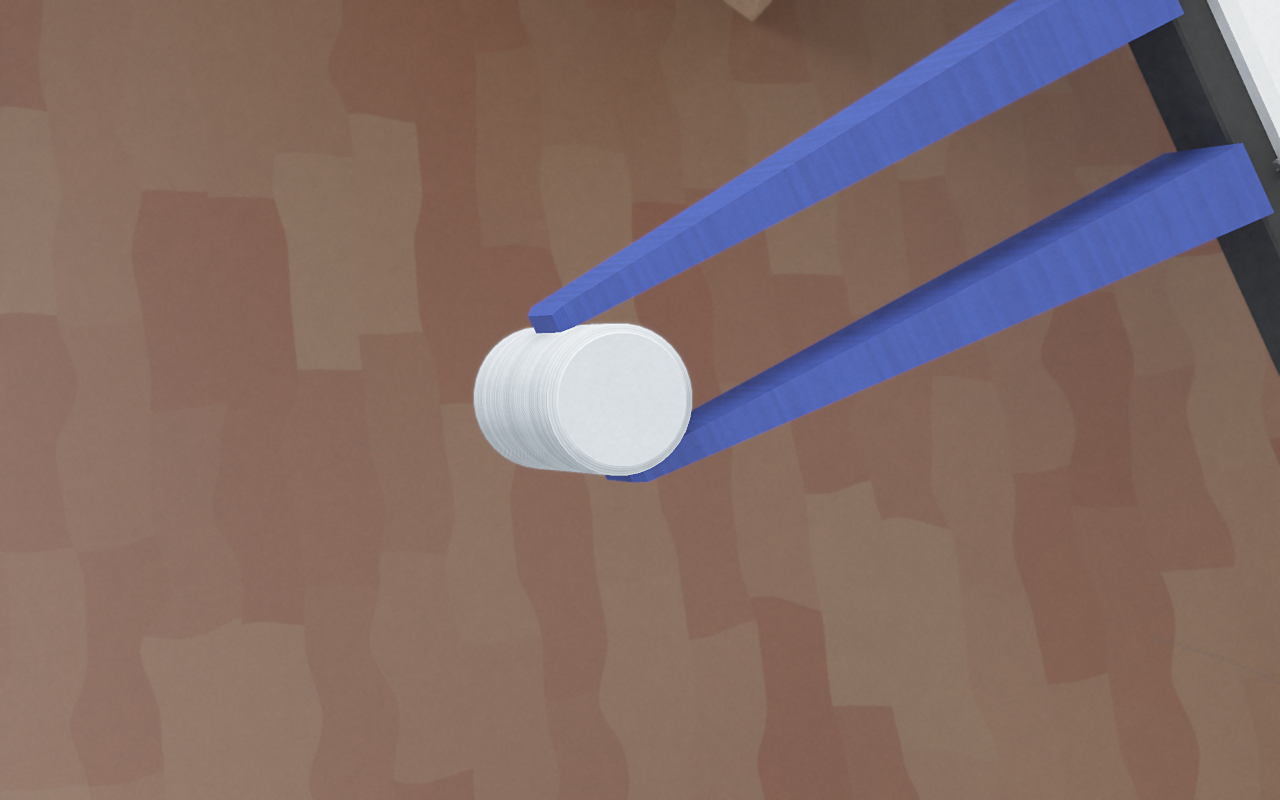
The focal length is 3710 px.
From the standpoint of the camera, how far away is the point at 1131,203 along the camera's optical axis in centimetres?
50.6

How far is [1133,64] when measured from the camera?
2.425ft

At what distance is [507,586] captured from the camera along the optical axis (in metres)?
0.67

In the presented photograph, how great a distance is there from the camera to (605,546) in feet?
2.21

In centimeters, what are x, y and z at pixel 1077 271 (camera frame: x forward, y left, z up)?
(50.5, -6.0, 1.7)

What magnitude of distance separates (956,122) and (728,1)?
9.25 inches

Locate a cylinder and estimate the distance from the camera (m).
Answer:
(584,399), 0.475 m

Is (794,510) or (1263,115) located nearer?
(1263,115)

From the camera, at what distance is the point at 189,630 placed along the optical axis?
25.71 inches

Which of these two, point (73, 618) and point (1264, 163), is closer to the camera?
point (1264, 163)

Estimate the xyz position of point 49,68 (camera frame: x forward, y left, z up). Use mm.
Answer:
(700, 111, 63)

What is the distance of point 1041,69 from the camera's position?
50.3 cm

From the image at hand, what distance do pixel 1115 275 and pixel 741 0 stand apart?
23.3 cm

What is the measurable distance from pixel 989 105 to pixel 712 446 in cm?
6.0

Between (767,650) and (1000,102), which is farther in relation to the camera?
(767,650)

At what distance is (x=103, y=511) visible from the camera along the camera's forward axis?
0.66m

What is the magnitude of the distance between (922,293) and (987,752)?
0.17m

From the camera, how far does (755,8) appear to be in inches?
28.56
